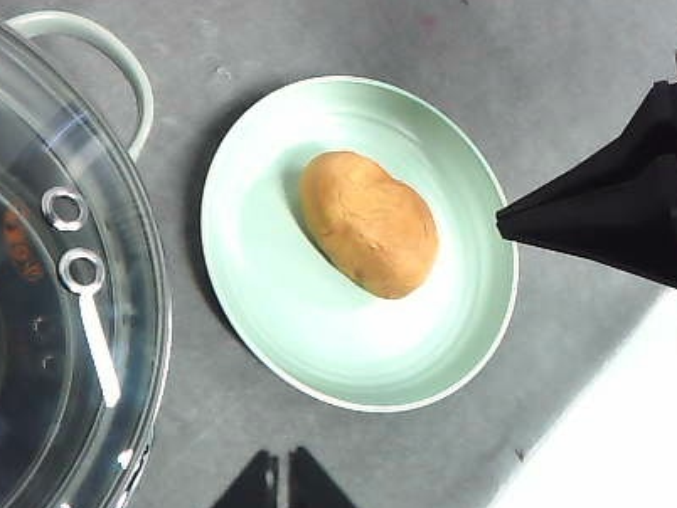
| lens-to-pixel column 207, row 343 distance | 422 mm. |
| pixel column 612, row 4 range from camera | 626 mm. |
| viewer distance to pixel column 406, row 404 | 431 mm. |
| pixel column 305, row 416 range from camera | 433 mm. |
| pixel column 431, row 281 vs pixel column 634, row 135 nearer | Pixel column 634, row 135. |
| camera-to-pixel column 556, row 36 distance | 593 mm. |
